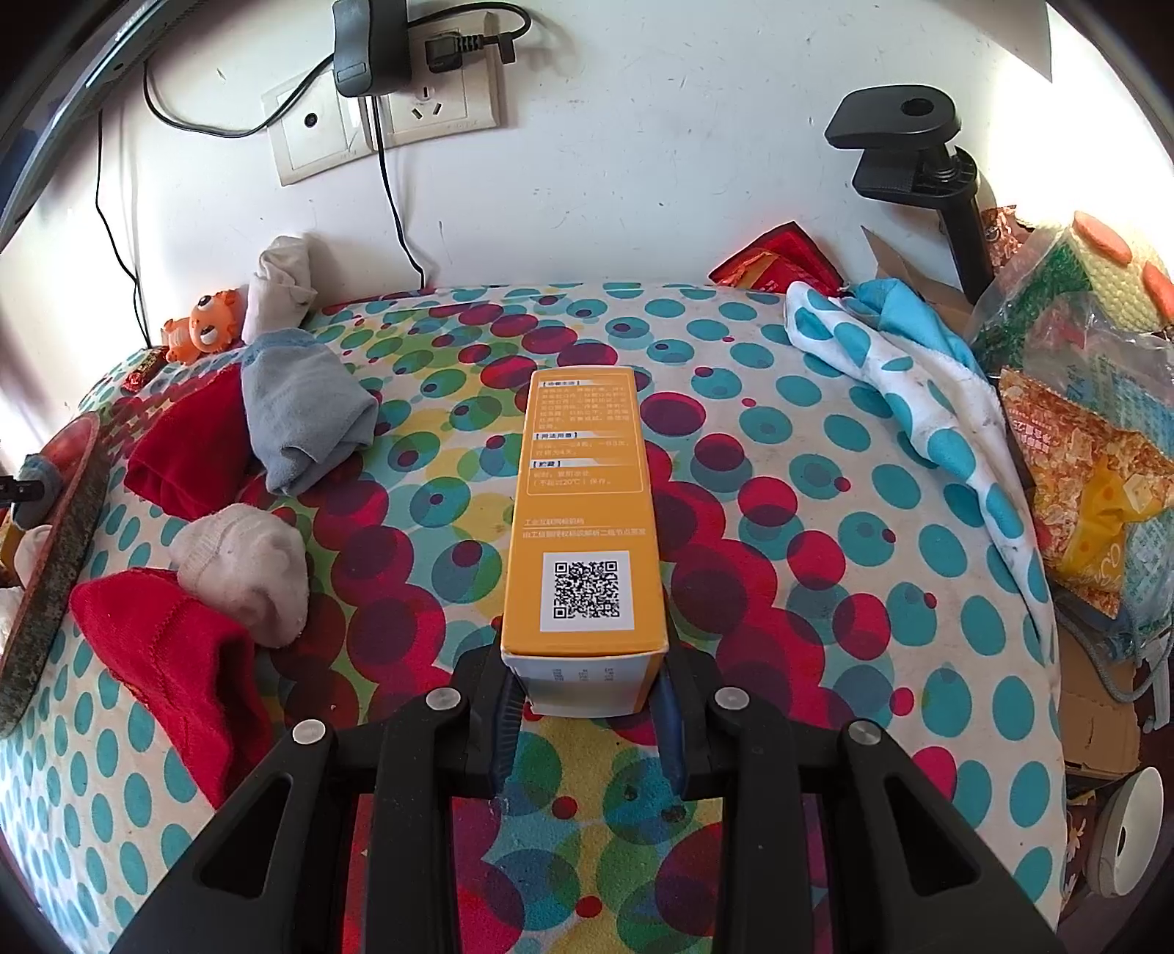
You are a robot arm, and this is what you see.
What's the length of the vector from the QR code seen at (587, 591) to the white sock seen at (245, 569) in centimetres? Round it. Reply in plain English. In the real scene, the QR code seen at (587, 591) and the white sock seen at (245, 569) are separated by 11 centimeters, point to point.
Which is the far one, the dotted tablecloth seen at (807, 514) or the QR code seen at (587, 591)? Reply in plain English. In terms of distance to the camera, between the dotted tablecloth seen at (807, 514) and the QR code seen at (587, 591) the larger belongs to the dotted tablecloth.
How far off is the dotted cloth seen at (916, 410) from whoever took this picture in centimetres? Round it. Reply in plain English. From the viewpoint of this photo, the dotted cloth seen at (916, 410) is 15 centimeters away.
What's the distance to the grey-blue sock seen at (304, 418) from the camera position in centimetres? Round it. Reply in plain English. The z-distance from the camera to the grey-blue sock seen at (304, 418) is 16 centimeters.
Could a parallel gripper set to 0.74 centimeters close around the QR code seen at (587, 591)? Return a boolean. false
